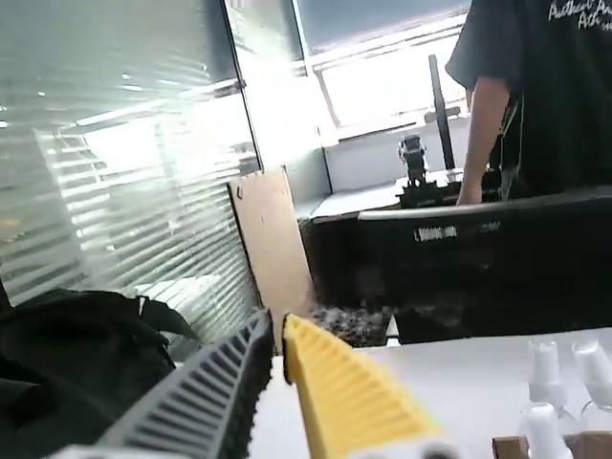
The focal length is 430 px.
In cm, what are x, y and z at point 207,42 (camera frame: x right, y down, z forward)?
(-30.7, -59.2, 135.7)

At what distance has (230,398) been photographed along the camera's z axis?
9.3 cm

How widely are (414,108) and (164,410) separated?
222.9 centimetres

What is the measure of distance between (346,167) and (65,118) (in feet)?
5.37

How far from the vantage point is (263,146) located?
1.54 metres

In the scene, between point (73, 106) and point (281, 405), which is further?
point (73, 106)

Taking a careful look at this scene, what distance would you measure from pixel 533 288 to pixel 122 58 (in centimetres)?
97.1

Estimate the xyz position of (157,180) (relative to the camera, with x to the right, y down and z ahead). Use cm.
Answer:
(-35.0, -12.2, 102.4)

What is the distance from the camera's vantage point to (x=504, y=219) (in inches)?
25.25

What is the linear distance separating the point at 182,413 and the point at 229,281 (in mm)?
1138

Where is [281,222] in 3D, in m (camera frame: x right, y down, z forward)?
(-0.084, -0.033, 1.544)

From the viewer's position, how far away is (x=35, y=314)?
21.60 inches

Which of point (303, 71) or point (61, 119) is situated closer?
point (61, 119)

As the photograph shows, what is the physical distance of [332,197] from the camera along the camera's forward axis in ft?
7.11

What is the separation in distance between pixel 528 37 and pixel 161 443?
103.5cm

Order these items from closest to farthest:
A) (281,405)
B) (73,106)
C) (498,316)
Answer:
(281,405)
(498,316)
(73,106)

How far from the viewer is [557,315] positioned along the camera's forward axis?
2.240 ft

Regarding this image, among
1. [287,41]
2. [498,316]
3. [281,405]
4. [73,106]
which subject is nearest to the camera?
[281,405]

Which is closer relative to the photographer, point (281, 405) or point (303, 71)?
point (281, 405)

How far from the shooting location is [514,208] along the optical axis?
63.4 centimetres

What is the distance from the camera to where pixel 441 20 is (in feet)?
6.58

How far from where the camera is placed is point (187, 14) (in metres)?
1.29

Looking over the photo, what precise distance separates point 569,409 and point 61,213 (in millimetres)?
816
